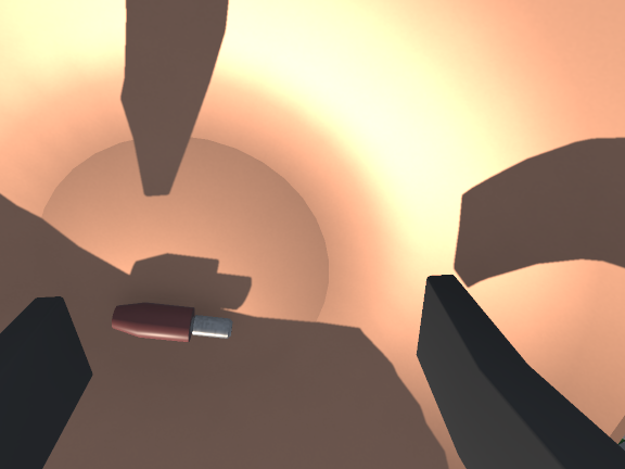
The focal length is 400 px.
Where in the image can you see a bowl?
(298, 213)

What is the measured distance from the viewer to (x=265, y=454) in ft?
0.423

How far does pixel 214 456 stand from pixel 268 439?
0.061ft

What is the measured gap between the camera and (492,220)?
0.290 feet

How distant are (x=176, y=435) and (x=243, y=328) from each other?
4.6 cm

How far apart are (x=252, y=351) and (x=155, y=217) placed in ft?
0.163

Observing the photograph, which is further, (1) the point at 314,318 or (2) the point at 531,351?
(1) the point at 314,318

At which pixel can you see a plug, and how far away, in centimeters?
(167,322), 10.4 centimeters

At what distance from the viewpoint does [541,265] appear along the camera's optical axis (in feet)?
0.281

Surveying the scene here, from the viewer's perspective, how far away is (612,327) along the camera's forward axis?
7.8 centimetres

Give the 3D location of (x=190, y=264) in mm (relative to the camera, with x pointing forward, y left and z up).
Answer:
(107, 33, -8)

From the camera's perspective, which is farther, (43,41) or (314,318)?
(314,318)

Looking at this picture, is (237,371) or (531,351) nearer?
(531,351)

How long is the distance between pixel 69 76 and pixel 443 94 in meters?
0.075

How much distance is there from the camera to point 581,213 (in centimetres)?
7.4

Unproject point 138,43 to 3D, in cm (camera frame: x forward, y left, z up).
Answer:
(7.9, 3.5, 3.8)

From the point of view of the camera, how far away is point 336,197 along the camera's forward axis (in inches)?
3.98

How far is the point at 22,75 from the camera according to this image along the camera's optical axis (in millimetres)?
80

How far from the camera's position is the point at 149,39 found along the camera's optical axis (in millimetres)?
79
